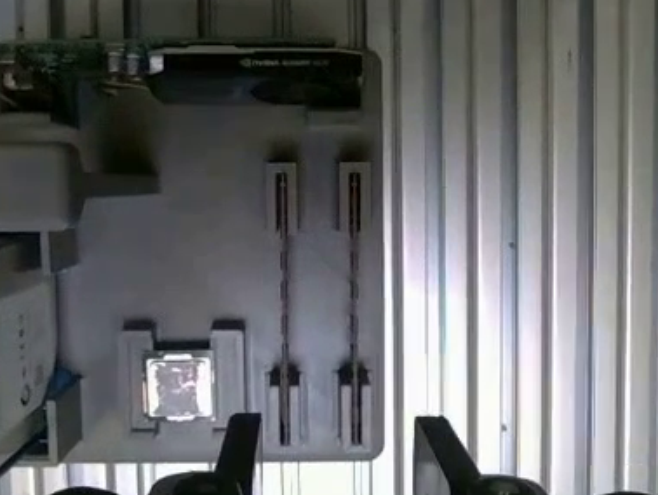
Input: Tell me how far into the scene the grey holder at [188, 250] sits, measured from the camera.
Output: Close to 354 mm.
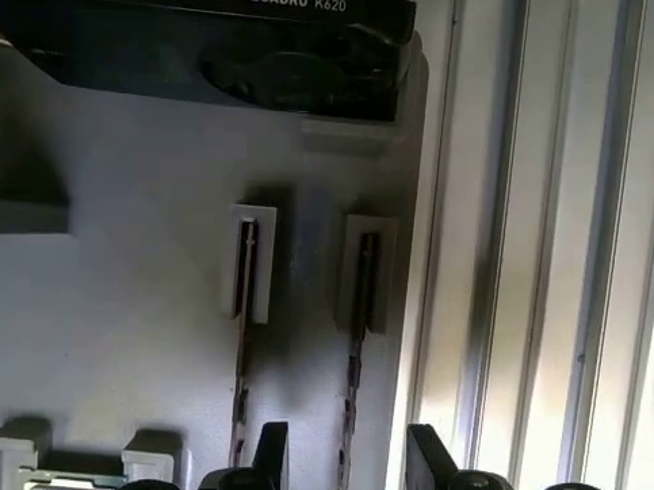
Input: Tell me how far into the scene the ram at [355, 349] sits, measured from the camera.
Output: Close to 177 mm.
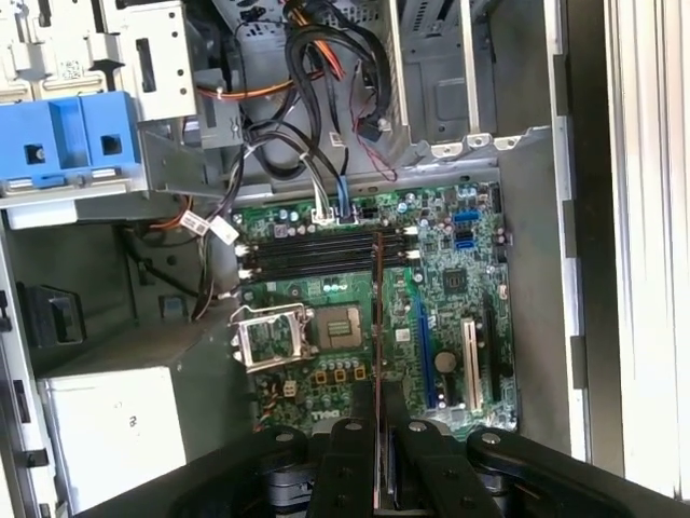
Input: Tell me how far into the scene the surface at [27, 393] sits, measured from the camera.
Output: Close to 251 mm.
